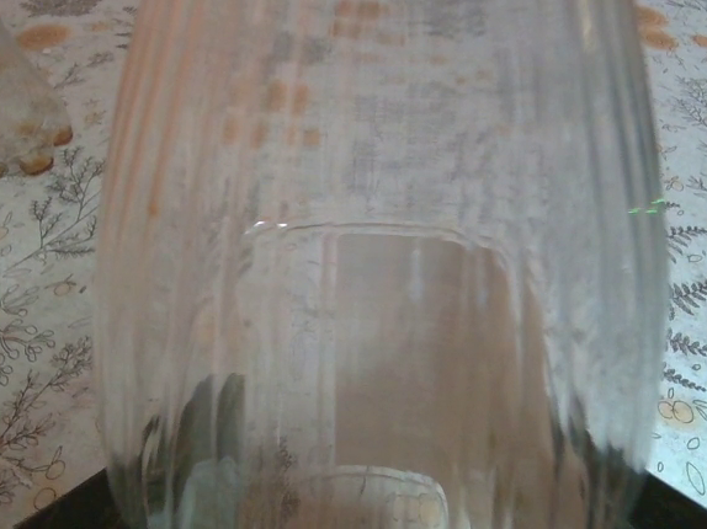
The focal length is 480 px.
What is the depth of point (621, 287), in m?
0.22
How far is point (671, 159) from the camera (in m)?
0.28
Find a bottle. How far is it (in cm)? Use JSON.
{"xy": [381, 277], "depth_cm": 22.2}
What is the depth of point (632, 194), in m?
0.26
